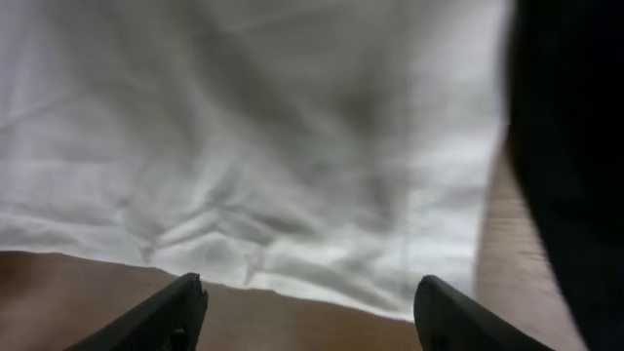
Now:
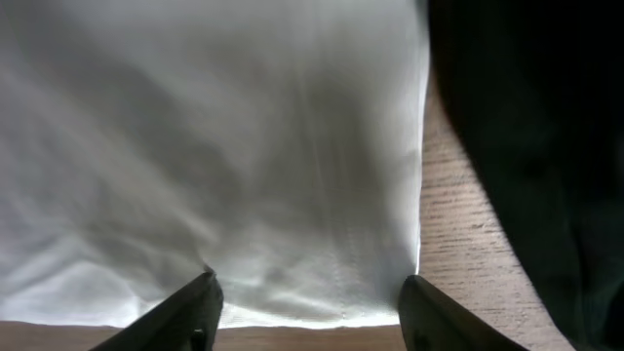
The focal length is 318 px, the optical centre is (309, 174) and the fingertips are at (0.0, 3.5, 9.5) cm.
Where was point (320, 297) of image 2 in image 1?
[388, 289]
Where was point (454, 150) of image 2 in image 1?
[514, 191]
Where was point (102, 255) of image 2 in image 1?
[231, 229]
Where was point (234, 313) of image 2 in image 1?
[315, 291]
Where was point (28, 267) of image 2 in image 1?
[177, 230]
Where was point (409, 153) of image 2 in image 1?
[475, 187]
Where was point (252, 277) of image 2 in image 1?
[337, 264]
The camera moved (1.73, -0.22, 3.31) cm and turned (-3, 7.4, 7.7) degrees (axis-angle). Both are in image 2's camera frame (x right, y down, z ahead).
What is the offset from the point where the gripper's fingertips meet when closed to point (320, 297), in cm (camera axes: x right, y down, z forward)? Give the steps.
Match in image 1: (388, 289)
Lens distortion: small
Corrected for the turn = (388, 289) rotated by (3, -7.4, -7.7) degrees = (358, 259)
Shift in x = 358 - 320 = 38 px
Pixels from centre = 358 - 309 = 49 px
Depth = (focal length * move right - pixels from centre * move ahead) / shift = (318 * 1.73 - 49 * 3.31) / 38 = (550.14 - 162.19) / 38 = 387.95 / 38 = 10.2 cm
Right of the camera = (x - centre x) * depth / focal length = (320 - 309) * 10.2 / 318 = 0.4 cm
Down from the camera = (y - centre y) * depth / focal length = (297 - 174) * 10.2 / 318 = 3.9 cm
Offset = (right, down, depth) - fingertips = (0.4, 3.9, 10.2) - (0.0, 3.5, 9.5) = (0.4, 0.4, 0.7) cm
Between the fingers? yes
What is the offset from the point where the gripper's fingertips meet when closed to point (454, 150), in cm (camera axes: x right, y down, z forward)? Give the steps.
Match in image 1: (514, 191)
Lens distortion: small
Corrected for the turn = (514, 191) rotated by (3, -7.4, -7.7) degrees = (460, 151)
Shift in x = 460 - 454 = 6 px, too small to triangulate
Depth by eye ~ 7.8 cm
Right of the camera = (x - centre x) * depth / focal length = (454 - 309) * 7.8 / 318 = 3.6 cm
Down from the camera = (y - centre y) * depth / focal length = (150 - 174) * 7.8 / 318 = -0.6 cm
Offset = (right, down, depth) - fingertips = (3.6, -0.6, 7.8) - (0.0, 3.5, 9.5) = (3.6, -4.1, -1.7) cm
Between the fingers? no
